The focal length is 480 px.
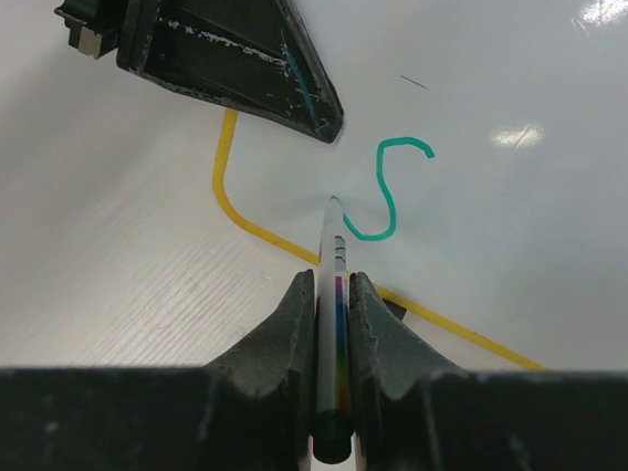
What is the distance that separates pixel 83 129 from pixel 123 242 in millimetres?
77

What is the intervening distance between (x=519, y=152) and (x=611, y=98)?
0.036m

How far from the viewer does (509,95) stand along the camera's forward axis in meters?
0.172

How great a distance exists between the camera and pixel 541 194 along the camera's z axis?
18.9cm

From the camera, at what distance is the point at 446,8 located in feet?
0.536

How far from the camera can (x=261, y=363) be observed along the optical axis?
0.080 m

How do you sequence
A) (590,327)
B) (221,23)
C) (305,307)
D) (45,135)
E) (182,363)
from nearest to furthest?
(305,307) → (221,23) → (590,327) → (182,363) → (45,135)

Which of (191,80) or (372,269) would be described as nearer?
(191,80)

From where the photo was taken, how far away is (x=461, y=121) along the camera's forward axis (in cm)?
18.4

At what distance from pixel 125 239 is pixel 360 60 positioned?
0.173 m

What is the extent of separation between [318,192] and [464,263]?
0.076 m

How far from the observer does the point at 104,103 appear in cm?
30.0

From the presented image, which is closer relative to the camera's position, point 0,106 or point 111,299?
point 111,299

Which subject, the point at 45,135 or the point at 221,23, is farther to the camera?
the point at 45,135

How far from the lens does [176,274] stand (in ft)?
0.902

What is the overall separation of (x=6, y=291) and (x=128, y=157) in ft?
0.326

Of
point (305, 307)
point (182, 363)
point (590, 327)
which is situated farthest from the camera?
point (182, 363)

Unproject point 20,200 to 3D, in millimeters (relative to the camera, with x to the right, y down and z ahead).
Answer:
(-169, -20, 284)

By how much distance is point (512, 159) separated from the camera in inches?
7.29

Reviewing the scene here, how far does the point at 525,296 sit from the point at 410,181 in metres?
0.078

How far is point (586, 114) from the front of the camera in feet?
0.547

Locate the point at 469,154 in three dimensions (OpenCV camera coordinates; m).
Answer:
(0.063, -0.033, 0.190)

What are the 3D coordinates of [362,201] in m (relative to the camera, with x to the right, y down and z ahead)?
(0.022, -0.016, 0.219)
